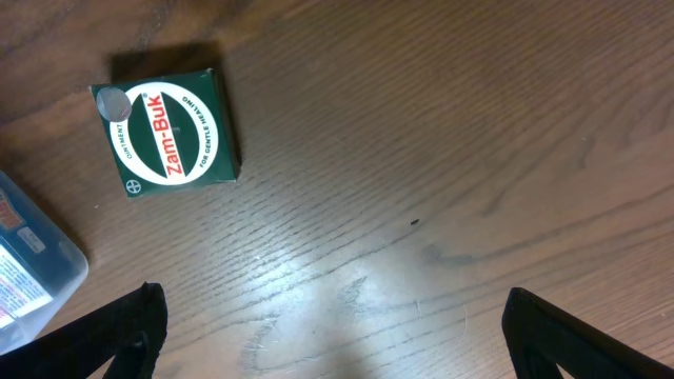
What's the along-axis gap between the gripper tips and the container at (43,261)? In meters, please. 0.092 meters
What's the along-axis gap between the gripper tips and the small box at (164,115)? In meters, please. 0.104 meters
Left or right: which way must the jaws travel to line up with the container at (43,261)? left
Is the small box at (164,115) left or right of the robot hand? left
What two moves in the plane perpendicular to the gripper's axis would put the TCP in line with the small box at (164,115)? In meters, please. 0.088 meters left / 0.032 meters up
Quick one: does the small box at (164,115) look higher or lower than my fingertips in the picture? higher
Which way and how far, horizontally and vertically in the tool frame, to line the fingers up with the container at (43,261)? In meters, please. 0.173 meters left / 0.052 meters down
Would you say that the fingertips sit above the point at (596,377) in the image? yes
